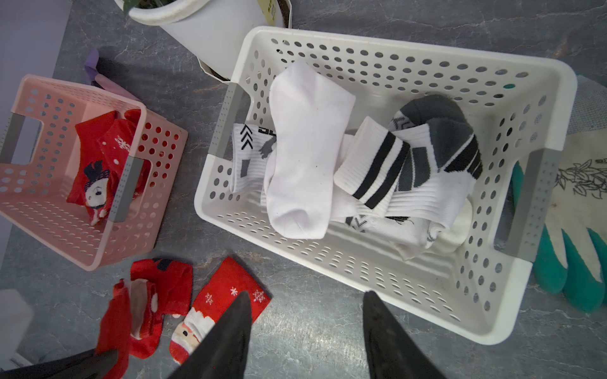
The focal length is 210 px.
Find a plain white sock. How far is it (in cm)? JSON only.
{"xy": [310, 104], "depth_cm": 22.1}
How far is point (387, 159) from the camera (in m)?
0.201
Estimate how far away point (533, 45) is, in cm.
23.7
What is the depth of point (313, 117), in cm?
22.1
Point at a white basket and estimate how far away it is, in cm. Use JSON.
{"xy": [513, 93], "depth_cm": 19.5}
